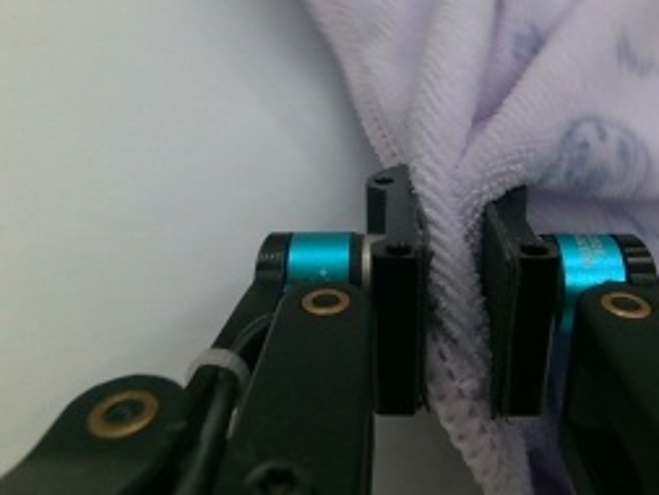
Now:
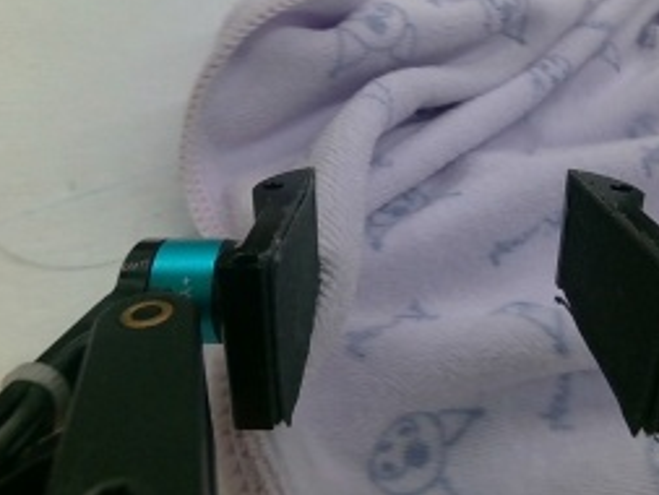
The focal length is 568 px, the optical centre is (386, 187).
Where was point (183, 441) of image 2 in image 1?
on the gripper
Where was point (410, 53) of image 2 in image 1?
moved
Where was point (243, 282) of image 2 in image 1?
on the gripper
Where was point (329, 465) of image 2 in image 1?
out of view
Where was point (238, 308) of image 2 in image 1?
on the gripper
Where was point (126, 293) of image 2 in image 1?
on the gripper
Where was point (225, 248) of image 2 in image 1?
on the gripper
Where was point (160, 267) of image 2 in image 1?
on the gripper
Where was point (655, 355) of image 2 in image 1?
on the gripper
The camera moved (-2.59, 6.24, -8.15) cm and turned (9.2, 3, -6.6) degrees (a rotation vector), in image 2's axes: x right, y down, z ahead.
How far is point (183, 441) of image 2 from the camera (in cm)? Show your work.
In image 1: it moves with the camera, so can't triangulate
Depth: about 4.9 cm
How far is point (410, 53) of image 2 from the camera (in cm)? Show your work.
In image 1: it moved, so can't triangulate
Depth: about 17.6 cm
